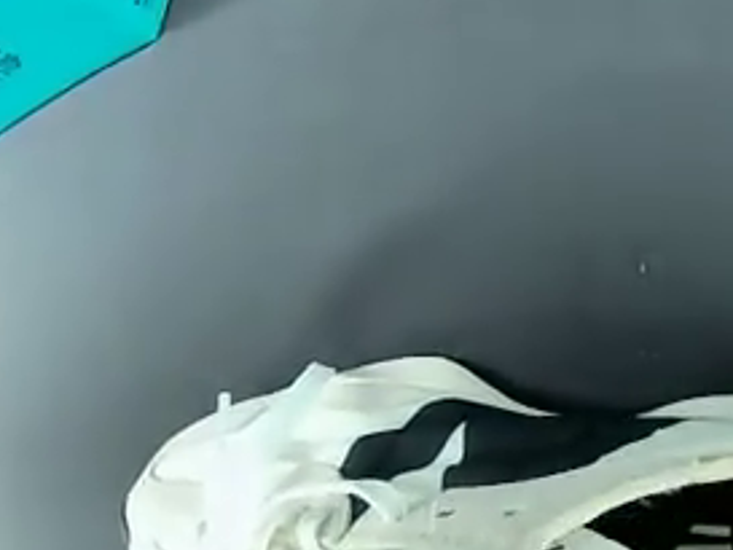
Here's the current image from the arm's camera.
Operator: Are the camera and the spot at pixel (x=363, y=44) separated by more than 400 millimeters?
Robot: No.
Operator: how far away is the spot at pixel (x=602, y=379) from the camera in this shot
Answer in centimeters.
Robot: 17.7
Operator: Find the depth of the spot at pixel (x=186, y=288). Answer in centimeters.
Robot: 26.6
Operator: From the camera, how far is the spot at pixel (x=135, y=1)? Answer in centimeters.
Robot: 28.9
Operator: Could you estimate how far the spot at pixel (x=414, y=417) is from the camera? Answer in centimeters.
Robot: 15.8
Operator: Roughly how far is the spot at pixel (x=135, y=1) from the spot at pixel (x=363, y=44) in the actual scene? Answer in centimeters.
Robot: 15.4
